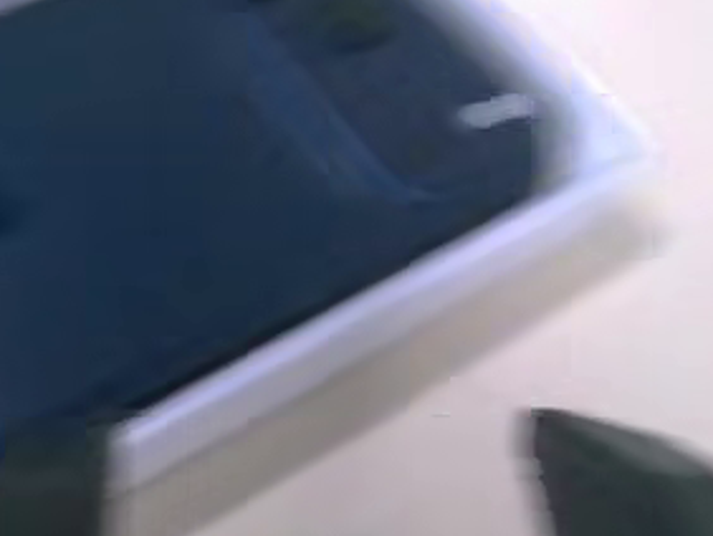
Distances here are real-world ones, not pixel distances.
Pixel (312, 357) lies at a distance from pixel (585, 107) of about 0.082 meters.
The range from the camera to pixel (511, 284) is 0.178 meters.
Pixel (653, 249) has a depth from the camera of 0.190 meters.
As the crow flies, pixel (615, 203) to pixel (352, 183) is 0.052 meters.
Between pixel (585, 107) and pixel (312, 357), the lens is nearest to pixel (312, 357).
